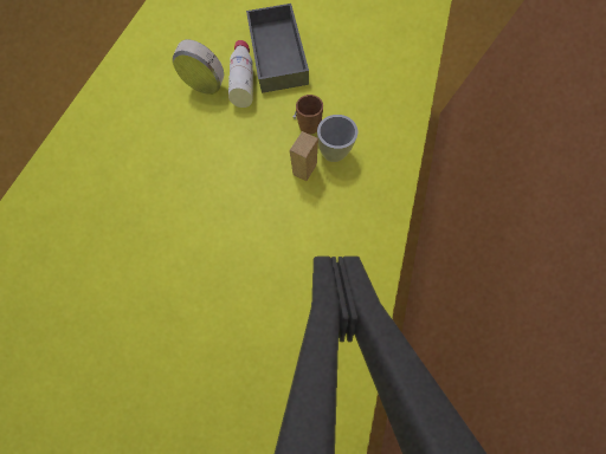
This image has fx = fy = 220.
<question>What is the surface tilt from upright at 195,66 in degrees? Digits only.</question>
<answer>0</answer>
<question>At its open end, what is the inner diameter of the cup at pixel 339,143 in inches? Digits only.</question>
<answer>2</answer>
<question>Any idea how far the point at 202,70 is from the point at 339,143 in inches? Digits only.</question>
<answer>11</answer>
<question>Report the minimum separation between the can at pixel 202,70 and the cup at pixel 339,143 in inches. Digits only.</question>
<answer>9</answer>
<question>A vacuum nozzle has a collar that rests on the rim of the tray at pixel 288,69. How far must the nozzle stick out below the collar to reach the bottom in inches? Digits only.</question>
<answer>1</answer>
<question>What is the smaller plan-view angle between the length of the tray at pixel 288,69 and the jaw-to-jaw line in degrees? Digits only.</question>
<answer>79</answer>
